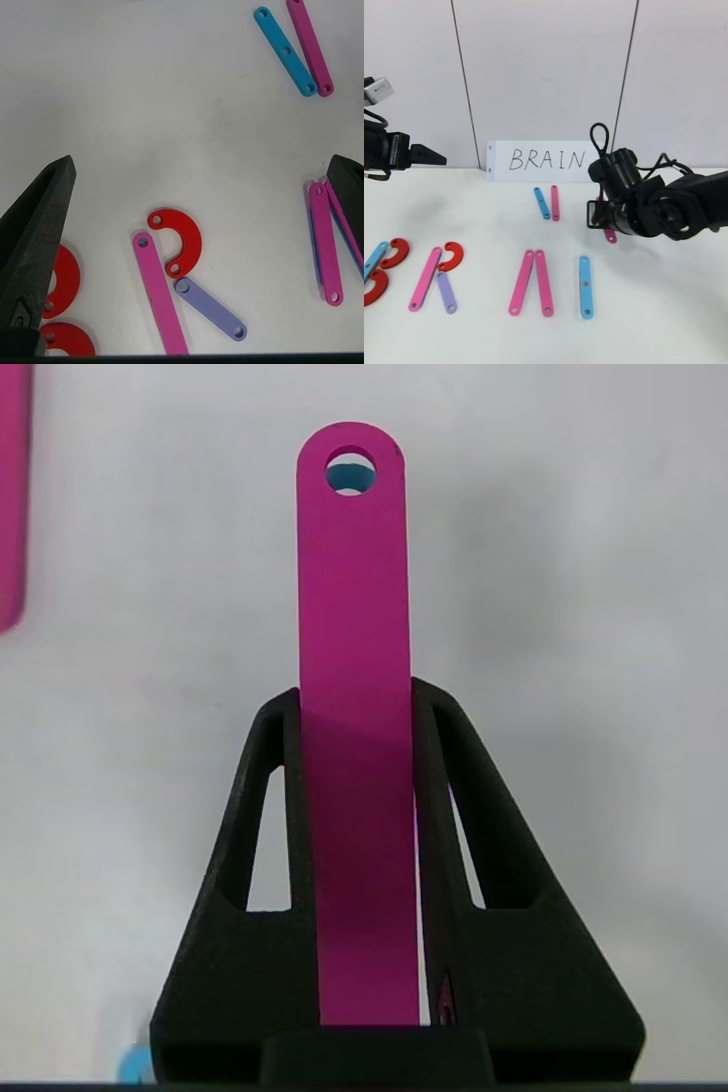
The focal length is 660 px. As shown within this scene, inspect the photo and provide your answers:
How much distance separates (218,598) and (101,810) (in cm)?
6.6

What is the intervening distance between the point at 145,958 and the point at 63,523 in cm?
12.2

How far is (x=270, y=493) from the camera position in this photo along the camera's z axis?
18.1cm

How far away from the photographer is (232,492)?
18.0 centimetres

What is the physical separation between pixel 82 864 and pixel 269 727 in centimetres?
8.7

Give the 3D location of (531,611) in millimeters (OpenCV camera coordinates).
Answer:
(44, -31, 180)

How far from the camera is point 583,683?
179 mm

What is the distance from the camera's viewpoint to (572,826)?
0.175 meters

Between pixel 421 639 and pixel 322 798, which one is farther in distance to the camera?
pixel 421 639

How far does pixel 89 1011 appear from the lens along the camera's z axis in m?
0.166

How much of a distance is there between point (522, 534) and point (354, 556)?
3.17 inches

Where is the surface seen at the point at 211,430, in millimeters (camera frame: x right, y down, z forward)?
(-43, -83, 182)

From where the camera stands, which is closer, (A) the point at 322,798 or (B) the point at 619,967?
(A) the point at 322,798

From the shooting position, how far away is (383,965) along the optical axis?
0.389 ft

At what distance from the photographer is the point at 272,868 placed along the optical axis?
17.1 cm

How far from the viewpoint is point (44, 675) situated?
17.4 centimetres

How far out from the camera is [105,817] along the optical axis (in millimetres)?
171

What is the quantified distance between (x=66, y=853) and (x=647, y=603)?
168 mm

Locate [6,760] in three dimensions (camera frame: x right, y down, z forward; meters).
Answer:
(-0.098, 0.009, 0.172)

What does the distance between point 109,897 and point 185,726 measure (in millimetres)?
50
